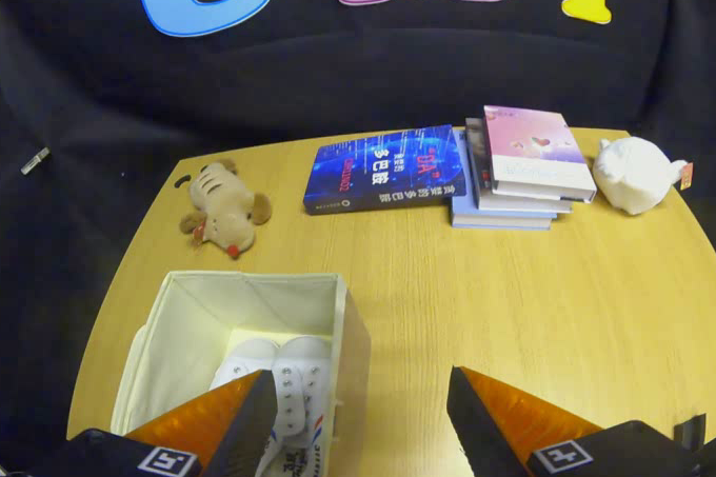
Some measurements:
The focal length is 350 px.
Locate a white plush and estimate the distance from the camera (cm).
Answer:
[634, 173], 42.3cm
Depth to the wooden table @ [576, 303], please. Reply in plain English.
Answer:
40.3cm, roughly.
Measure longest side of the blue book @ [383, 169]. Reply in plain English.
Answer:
27.2cm or so.
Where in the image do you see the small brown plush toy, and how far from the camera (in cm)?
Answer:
[225, 209], 55.4cm
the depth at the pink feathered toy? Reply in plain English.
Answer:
I'd need a view that shows the pink feathered toy, and this one doesn't.
